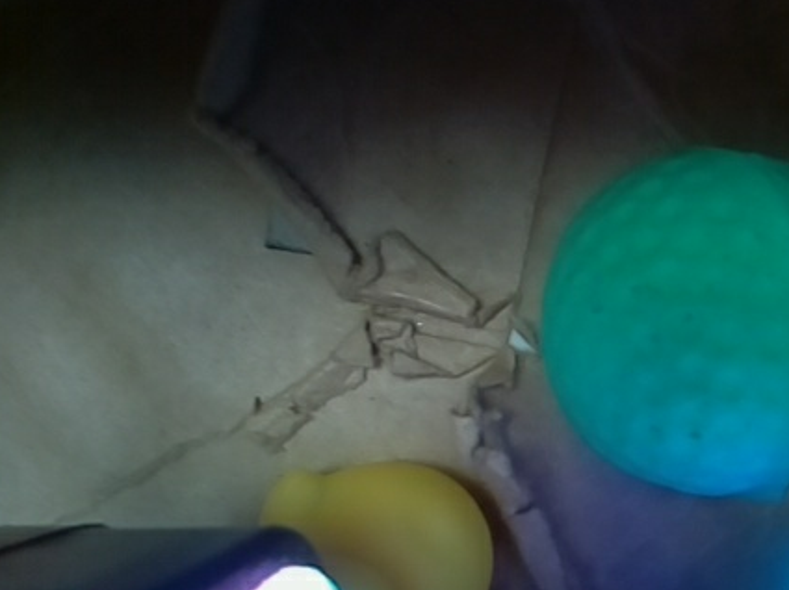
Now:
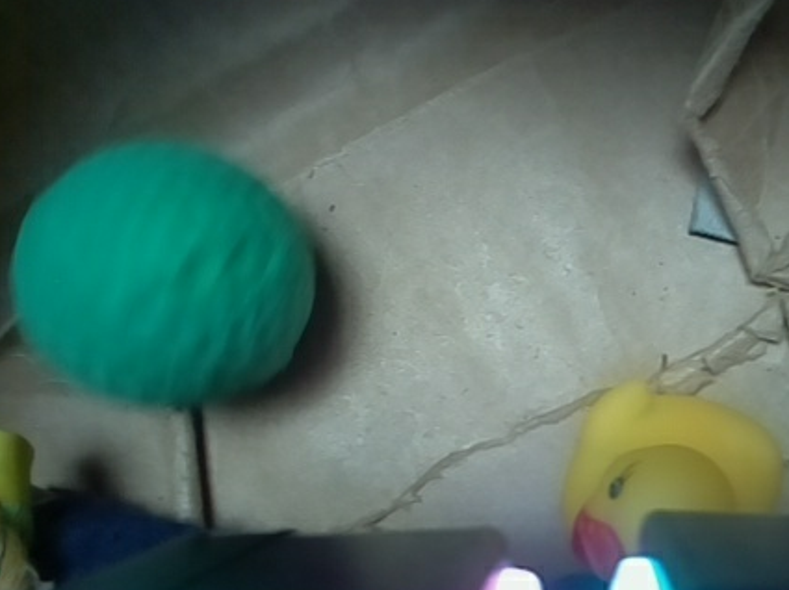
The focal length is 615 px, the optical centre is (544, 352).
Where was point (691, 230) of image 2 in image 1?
[268, 243]
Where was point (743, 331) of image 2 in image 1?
[332, 359]
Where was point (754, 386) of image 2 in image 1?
[355, 418]
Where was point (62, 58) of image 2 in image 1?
out of view
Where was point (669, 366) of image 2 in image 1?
[261, 407]
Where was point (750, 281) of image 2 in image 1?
[342, 298]
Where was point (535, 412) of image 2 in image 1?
[114, 476]
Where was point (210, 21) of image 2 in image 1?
out of view
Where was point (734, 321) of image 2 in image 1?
[328, 347]
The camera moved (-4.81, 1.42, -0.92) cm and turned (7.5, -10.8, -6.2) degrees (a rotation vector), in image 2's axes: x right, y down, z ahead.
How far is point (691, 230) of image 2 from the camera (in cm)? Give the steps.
Match in image 1: (268, 243)
Lens distortion: small
Corrected for the turn = (268, 243) rotated by (-7.5, 10.8, 6.2) degrees = (409, 308)
Shift in x = 409 - 691 = -282 px
Pixels from centre = 409 - 544 = -135 px
Depth = (focal length × move right - pixels from centre × move ahead) / shift = (615 × (-4.81) - (-135) × (-0.92)) / (-282) = (-2958.15 - 124.2) / (-282) = -3082.35 / (-282) = 10.9 cm
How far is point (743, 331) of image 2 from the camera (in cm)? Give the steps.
Match in image 1: (332, 359)
Lens distortion: small
Corrected for the turn = (332, 359) rotated by (-7.5, 10.8, 6.2) degrees = (450, 422)
Shift in x = 450 - 743 = -293 px
Pixels from centre = 450 - 544 = -94 px
Depth = (focal length × move right - pixels from centre × move ahead) / shift = (615 × (-4.81) - (-94) × (-0.92)) / (-293) = (-2958.15 - 86.48) / (-293) = -3044.63 / (-293) = 10.4 cm
